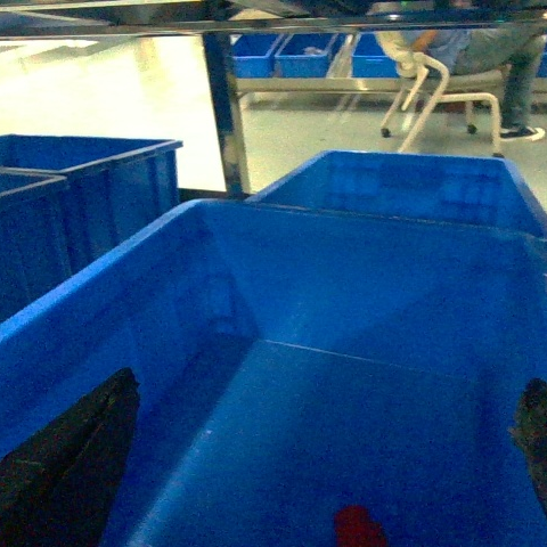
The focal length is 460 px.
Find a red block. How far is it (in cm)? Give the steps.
Pixel: (359, 529)
Endpoints: (334, 525), (381, 525)
Size in the image = 381 - 334 = 47 px
Real size: about 3.3 cm
Distance from the camera = focal length * real size / size in the image = 460 * 3.3 / 47 = 32.3 cm
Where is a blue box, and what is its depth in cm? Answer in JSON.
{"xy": [189, 217], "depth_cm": 44.6}
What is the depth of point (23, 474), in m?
0.07
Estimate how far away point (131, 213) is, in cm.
83.5
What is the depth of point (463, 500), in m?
0.34
